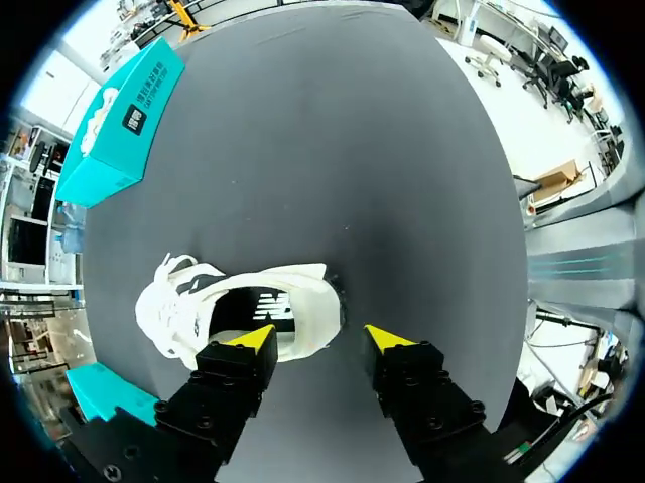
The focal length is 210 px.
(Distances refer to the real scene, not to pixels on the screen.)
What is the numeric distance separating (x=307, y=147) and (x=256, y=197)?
0.095 meters

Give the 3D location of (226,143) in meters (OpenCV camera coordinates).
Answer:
(-0.144, -0.158, 0.274)

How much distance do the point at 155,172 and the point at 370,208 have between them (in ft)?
1.223

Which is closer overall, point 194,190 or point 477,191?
point 477,191

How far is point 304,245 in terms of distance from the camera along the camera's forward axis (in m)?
0.249

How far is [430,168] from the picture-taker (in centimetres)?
24.6

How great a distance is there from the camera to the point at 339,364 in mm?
231

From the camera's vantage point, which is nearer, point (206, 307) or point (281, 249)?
point (206, 307)

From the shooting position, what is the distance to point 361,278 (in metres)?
0.240

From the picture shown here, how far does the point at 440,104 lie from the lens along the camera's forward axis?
255 millimetres

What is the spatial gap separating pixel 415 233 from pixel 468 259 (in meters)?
0.085

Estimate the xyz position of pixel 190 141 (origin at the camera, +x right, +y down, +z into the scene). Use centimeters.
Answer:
(-22.3, -18.1, 28.3)

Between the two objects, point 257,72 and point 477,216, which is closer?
point 477,216

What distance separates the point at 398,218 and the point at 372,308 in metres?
0.111

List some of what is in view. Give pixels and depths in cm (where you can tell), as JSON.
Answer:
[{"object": "table", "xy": [403, 151], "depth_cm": 25.2}, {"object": "white shoe", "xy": [293, 303]}]

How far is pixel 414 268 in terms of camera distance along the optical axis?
23.6cm

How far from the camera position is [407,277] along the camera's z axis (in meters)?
0.236

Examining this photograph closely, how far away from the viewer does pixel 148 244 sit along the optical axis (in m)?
0.270
